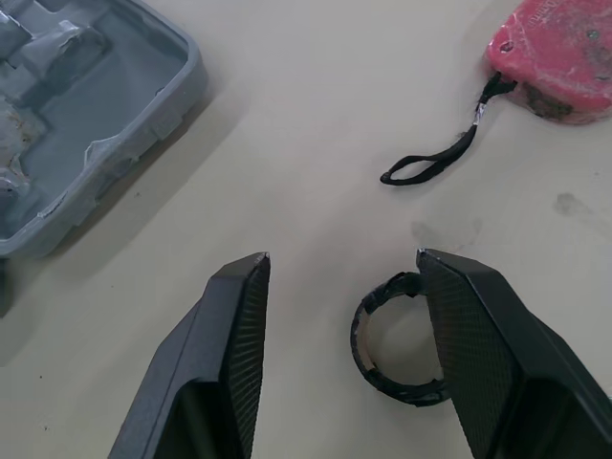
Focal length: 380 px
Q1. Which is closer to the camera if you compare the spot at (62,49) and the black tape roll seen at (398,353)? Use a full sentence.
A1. Out of the spot at (62,49) and the black tape roll seen at (398,353), closest to the camera is the black tape roll seen at (398,353).

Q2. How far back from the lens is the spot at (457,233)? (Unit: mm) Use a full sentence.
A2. The camera sees the spot at (457,233) at a depth of 138 millimeters.

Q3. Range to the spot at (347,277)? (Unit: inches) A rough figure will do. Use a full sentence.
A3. The spot at (347,277) sits 5 inches from the camera.

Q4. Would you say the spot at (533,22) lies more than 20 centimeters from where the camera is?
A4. no

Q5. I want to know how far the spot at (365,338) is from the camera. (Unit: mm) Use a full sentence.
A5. The estimated depth of the spot at (365,338) from the camera is 119 millimeters.

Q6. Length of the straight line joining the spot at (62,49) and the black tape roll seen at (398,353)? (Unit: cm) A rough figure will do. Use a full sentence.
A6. The real-world distance between the spot at (62,49) and the black tape roll seen at (398,353) is approximately 20 centimeters.

